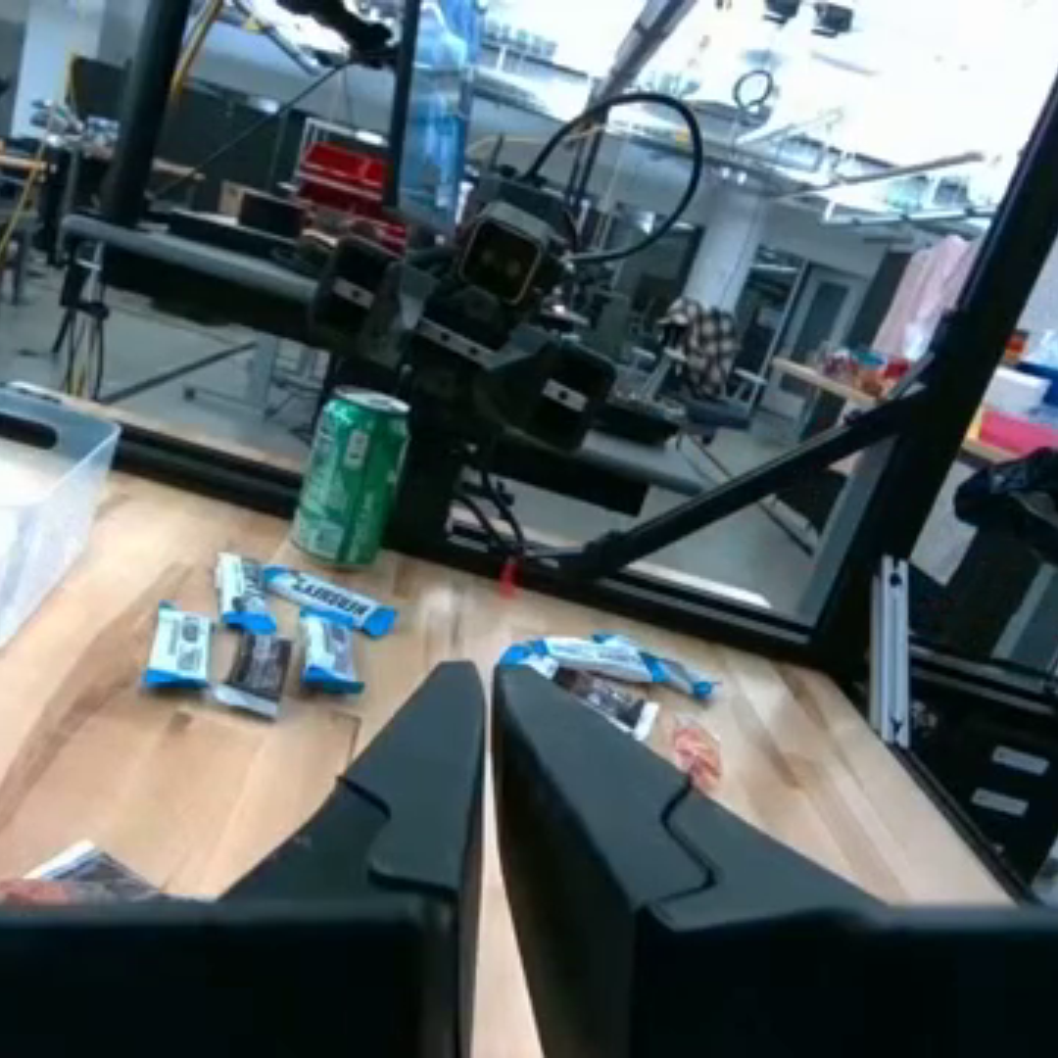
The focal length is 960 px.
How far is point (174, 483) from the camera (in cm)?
75.9
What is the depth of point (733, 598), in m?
0.815
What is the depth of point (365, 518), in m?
0.672
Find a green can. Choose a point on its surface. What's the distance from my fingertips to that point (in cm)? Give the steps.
Where the fingertips would meet: pixel (490, 705), depth ≈ 11.0 cm
Green can: pixel (357, 454), depth ≈ 65.3 cm
Ahead = object depth − fingertip depth = 65.3 − 11.0 = 54.3 cm
Right of the fingertips ≈ -4.1 cm
Down from the fingertips ≈ -7.7 cm
Distance = √(ahead² + right² + down²) = √(54.3² + (-4.1)² + (-7.7)²) = 55.0 cm
